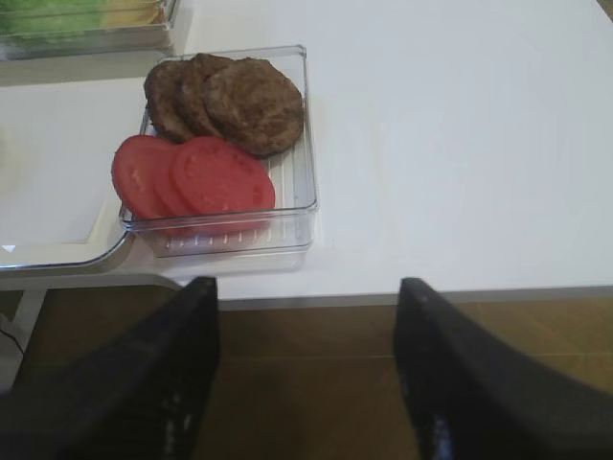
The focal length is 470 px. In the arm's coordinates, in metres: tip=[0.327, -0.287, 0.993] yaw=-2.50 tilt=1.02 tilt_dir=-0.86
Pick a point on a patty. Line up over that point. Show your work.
Patty: at (254, 104)
Where the gripper would land: (342, 447)
Gap right in the picture: about -0.060 m
Gap up in the picture: about 0.253 m
Picture right, in the arm's axes = (cos(yaw), sin(yaw)) = (cos(-2.50), sin(-2.50)) = (-0.801, -0.598)
Picture up, in the arm's axes = (-sin(yaw), cos(yaw)) = (0.598, -0.801)
Move = gap right * picture right + gap up * picture up = -0.060 * (-0.801, -0.598) + 0.253 * (0.598, -0.801) = (0.199, -0.167) m
New position = tip + move = (0.327, -0.287) + (0.199, -0.167) = (0.526, -0.454) m
Length of the move = sqrt(0.199^2 + (-0.167)^2) = 0.260 m
Lined up to begin with (within 0.02 m)? 0.260 >= 0.02, so no
